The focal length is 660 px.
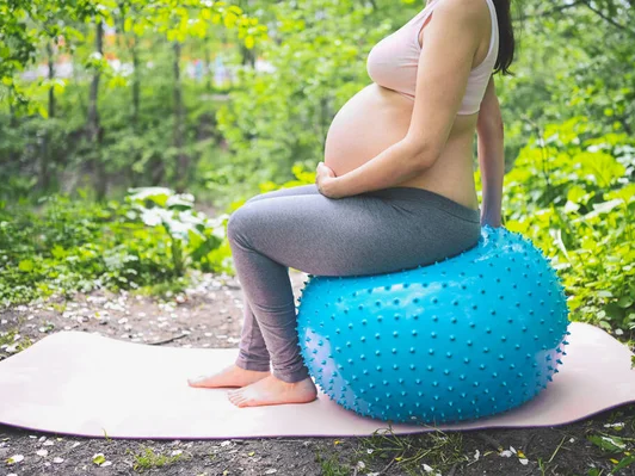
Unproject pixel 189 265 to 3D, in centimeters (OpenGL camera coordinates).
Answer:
(-93, -20, -477)

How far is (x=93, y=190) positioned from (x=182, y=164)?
220 cm

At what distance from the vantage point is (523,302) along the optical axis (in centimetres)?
212

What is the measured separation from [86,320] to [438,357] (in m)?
2.16

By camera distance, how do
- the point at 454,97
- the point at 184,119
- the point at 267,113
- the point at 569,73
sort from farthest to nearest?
the point at 184,119
the point at 267,113
the point at 569,73
the point at 454,97

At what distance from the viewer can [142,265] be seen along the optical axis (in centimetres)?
440

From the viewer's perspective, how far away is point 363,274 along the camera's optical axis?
2203 mm

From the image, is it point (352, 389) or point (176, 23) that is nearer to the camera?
point (352, 389)

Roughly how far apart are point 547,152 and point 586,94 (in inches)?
48.4

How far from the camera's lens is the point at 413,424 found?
2.25m

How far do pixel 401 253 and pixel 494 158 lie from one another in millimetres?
709

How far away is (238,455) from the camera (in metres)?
2.14

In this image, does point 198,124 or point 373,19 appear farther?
point 198,124

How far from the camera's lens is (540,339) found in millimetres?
2151

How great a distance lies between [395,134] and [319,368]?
832mm

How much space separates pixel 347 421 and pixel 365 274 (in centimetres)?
54

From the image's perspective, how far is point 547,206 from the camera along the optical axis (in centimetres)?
437

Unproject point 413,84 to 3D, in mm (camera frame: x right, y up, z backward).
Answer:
(309, 494, -2100)

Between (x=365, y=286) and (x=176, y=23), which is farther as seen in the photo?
(x=176, y=23)

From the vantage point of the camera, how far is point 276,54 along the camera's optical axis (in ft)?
27.2

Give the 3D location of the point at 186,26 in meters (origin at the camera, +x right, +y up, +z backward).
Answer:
(-0.76, 1.22, -3.81)

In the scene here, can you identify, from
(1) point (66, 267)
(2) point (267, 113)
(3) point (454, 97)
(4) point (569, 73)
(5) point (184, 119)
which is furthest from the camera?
(5) point (184, 119)

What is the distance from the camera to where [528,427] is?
220 cm
